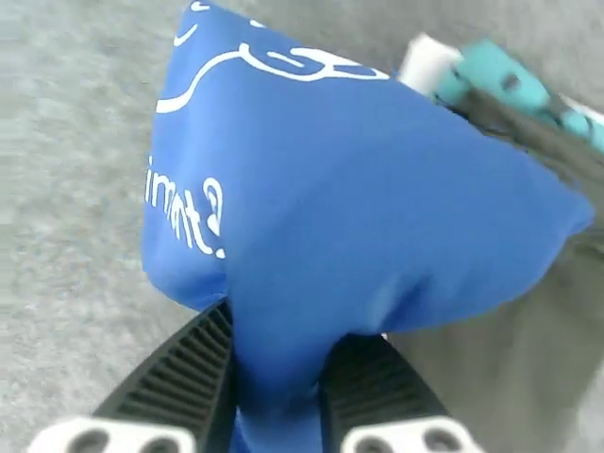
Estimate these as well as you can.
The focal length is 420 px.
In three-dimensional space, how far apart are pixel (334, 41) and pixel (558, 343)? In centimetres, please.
approx. 20.1 centimetres
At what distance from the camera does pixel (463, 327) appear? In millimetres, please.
approx. 211 millimetres
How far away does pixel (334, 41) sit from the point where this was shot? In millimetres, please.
approx. 250 millimetres
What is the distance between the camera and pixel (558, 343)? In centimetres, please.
approx. 20.7 centimetres
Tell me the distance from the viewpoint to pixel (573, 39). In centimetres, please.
approx. 25.7 centimetres
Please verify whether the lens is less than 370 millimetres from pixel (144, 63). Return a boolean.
true
